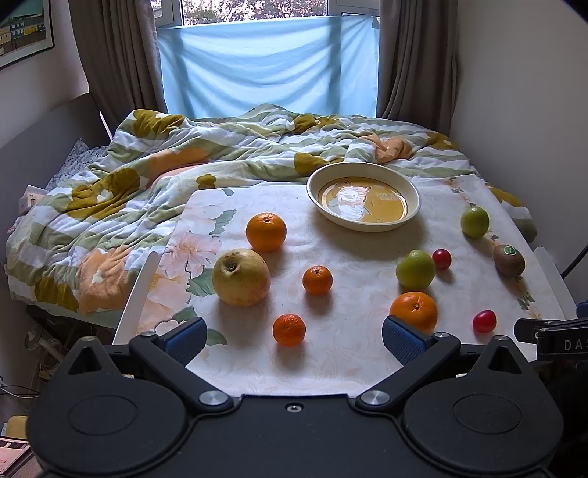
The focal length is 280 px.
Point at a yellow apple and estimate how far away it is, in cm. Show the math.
Location: (241, 281)
Edges: (241, 248), (241, 306)
Size in the image = 306 − 248 = 58 px
Real size ≈ 6.7 cm
Depth = focal length × real size / size in the image = 280 × 6.7 / 58 = 32.3 cm
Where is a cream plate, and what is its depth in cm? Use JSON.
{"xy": [352, 208], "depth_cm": 45.3}
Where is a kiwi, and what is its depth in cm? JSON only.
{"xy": [509, 261], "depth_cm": 32.4}
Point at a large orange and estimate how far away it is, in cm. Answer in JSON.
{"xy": [415, 307], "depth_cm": 27.3}
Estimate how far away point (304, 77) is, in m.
1.360
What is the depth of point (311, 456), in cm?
4.4
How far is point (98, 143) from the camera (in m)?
1.203
